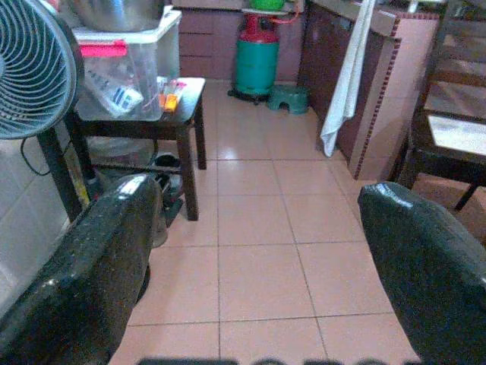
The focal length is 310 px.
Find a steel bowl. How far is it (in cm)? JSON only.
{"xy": [108, 15], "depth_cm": 75.6}
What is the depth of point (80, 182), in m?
1.153
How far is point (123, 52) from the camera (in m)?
0.739
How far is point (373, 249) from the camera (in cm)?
9.4
